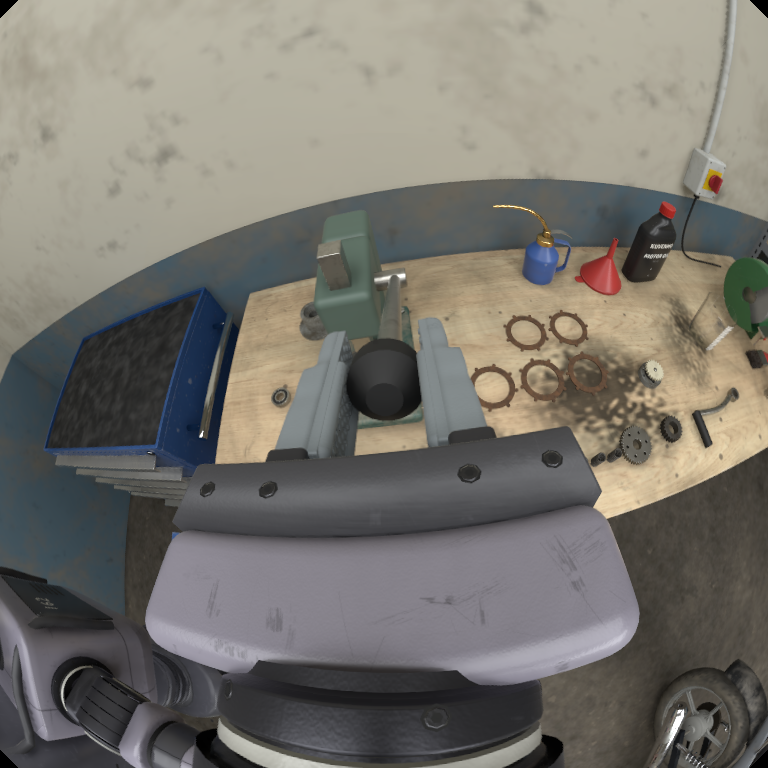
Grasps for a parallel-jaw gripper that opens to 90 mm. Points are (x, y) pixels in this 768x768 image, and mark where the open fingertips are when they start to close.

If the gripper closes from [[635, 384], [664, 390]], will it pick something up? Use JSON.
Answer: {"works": false, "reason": "slips"}

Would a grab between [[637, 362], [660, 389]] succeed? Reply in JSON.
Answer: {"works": true}

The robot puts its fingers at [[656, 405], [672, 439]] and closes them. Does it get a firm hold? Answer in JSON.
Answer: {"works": false, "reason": "finger_hits_object"}

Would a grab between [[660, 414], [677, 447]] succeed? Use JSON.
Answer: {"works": true}

